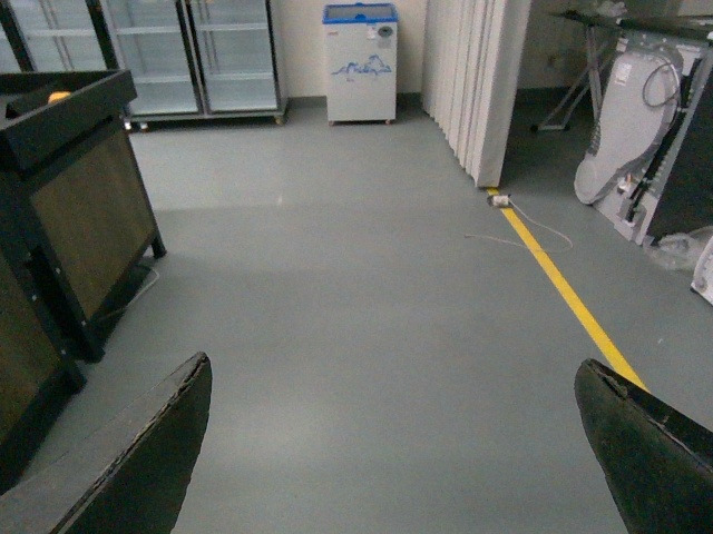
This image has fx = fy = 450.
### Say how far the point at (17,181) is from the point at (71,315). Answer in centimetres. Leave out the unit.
34.3

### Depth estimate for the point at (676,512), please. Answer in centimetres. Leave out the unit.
7.3

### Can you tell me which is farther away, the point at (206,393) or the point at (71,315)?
point at (71,315)

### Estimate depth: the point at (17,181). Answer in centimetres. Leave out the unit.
96.2

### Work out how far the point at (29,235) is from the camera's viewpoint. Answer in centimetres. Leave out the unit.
98.9

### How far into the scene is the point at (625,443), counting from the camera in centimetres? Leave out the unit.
8.3

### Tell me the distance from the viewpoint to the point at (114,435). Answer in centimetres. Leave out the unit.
7.2

